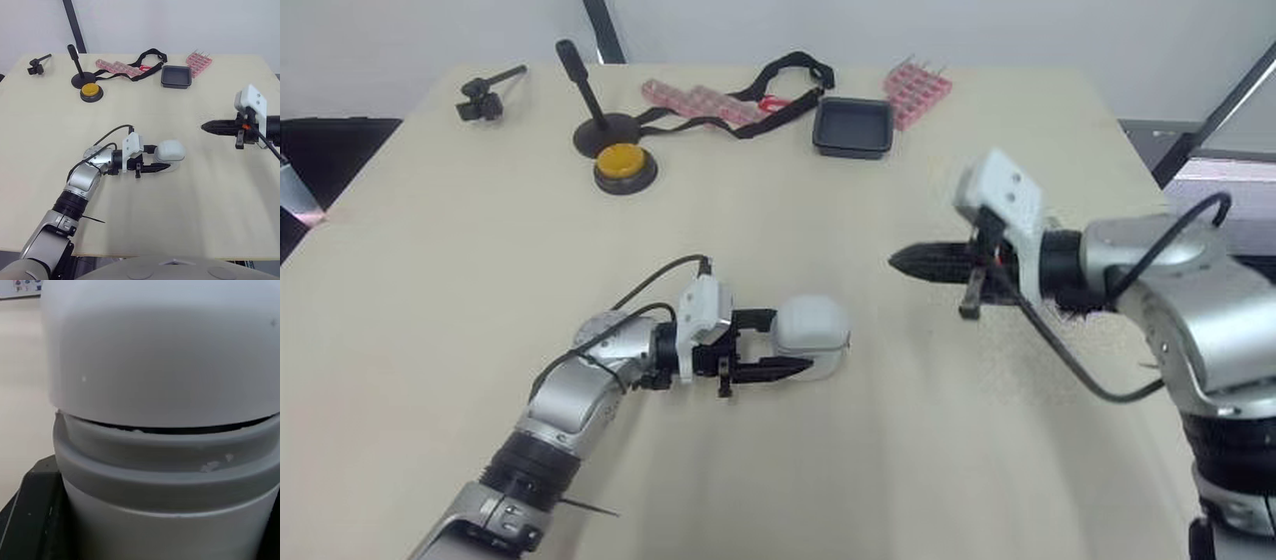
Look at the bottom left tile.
distance camera to the spot at pixel (228, 460) (cm): 6.1
camera depth of the spot at pixel (156, 527) (cm): 6.3
the spot at pixel (69, 479) depth (from camera) (cm): 6.8
